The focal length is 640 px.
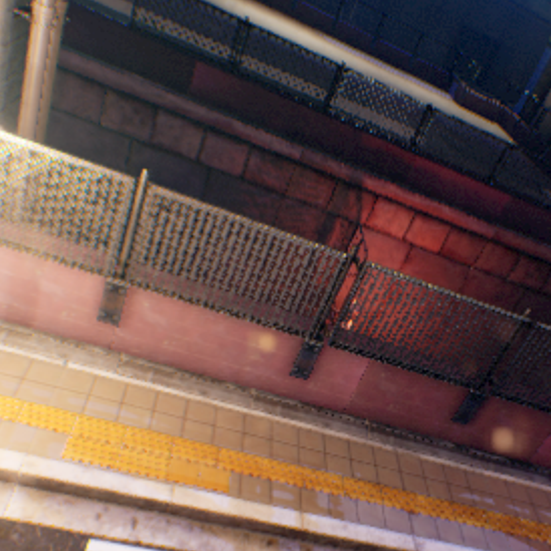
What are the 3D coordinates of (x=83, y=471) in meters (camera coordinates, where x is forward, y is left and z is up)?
(6.30, 1.81, -1.93)

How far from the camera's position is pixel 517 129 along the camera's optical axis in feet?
110

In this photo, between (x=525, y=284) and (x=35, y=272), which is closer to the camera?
(x=35, y=272)

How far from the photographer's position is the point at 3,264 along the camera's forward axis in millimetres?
7510

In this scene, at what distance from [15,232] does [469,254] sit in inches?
559

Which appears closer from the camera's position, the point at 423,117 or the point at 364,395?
the point at 364,395

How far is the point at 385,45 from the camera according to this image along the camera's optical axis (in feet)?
124

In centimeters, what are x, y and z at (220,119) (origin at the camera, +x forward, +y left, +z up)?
(1727, 120, 369)

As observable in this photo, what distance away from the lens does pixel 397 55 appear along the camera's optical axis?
125ft

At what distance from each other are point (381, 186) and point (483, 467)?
10727mm

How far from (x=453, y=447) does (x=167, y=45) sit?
12627 millimetres

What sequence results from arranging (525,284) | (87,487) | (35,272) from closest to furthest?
(87,487)
(35,272)
(525,284)

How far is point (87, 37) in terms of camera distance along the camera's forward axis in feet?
55.5

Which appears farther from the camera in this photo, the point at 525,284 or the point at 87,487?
the point at 525,284

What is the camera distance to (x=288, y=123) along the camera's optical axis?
17.6m

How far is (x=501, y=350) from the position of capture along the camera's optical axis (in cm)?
774

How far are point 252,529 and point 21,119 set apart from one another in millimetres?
5770

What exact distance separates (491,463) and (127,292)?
17.6 feet

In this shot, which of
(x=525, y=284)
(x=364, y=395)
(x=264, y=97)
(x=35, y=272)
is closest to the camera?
(x=35, y=272)

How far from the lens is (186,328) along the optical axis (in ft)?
25.8

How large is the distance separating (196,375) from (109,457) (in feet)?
5.92

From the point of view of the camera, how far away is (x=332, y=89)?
1724cm

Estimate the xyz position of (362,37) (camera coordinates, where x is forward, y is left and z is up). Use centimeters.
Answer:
(3767, -515, 1268)
